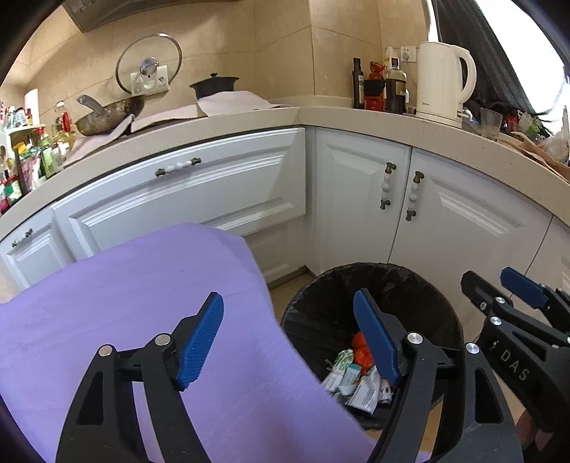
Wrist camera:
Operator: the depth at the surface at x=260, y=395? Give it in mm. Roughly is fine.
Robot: 137 mm
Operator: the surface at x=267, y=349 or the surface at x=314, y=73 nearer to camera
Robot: the surface at x=267, y=349
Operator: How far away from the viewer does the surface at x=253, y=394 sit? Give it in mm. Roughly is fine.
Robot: 138 mm
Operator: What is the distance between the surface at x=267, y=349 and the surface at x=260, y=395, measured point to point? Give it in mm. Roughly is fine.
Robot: 44 mm
